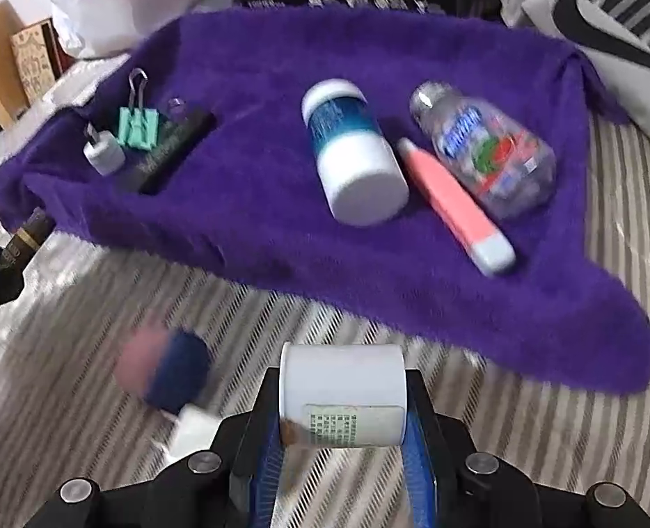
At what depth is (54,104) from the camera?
36.9 cm

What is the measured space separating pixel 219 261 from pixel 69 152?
174mm

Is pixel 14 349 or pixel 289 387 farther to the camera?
pixel 14 349

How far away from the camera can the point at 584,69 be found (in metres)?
0.208

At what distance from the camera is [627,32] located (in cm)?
16.8

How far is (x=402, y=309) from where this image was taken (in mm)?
158

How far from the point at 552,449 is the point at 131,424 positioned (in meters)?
0.175

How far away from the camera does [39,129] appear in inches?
10.03

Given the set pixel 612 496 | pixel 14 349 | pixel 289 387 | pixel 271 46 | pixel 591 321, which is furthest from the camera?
pixel 271 46

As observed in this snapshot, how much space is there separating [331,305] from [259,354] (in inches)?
1.46

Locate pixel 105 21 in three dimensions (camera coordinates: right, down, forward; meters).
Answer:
(-0.223, -0.244, 0.340)

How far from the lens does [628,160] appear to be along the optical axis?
205 millimetres

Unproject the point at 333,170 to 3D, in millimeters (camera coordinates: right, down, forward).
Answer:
(3, -41, 183)

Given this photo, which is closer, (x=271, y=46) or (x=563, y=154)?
(x=563, y=154)

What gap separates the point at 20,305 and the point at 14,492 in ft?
0.384

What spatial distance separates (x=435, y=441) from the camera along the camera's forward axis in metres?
0.081

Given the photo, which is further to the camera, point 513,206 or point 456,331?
point 513,206

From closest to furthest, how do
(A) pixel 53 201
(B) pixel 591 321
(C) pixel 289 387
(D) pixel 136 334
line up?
(C) pixel 289 387 < (B) pixel 591 321 < (D) pixel 136 334 < (A) pixel 53 201

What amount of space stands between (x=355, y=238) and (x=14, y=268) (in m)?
0.171

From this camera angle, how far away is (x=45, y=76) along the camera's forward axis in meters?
0.636

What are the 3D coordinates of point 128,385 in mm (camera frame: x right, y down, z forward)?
(-83, 50, 161)

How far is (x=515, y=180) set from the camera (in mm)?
169

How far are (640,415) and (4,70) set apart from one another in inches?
41.12
